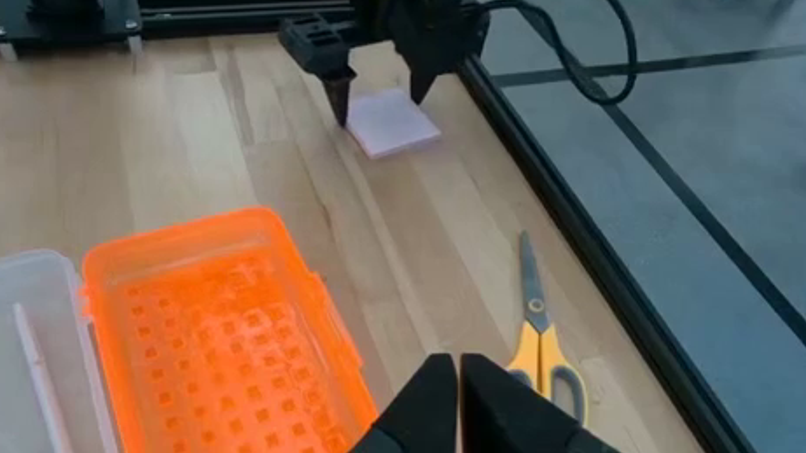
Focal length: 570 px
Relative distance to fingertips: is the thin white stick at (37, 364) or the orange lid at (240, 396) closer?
The orange lid.
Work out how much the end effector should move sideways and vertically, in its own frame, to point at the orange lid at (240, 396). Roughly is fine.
Left 11 cm; down 13 cm.
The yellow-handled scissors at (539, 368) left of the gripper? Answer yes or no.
No.
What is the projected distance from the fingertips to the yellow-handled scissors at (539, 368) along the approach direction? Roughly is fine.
27 cm.
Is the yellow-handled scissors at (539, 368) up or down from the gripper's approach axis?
Down.
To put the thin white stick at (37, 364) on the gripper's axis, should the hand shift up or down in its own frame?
Down.
